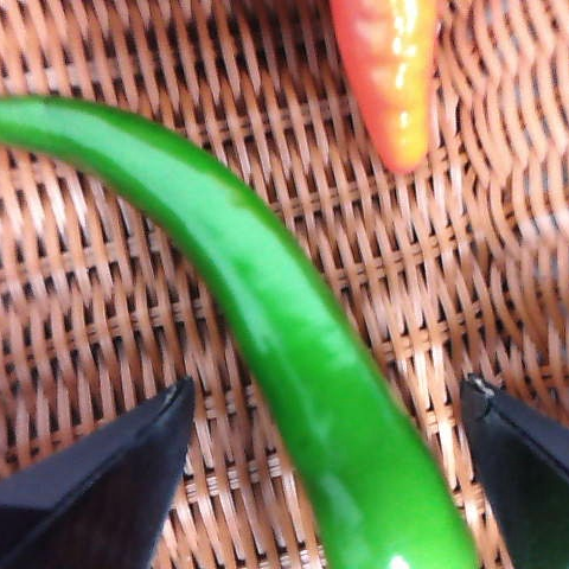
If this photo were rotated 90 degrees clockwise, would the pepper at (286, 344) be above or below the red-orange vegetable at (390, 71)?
Above.
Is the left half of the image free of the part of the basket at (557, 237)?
Yes.
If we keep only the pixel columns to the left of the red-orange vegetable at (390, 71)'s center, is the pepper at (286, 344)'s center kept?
Yes.
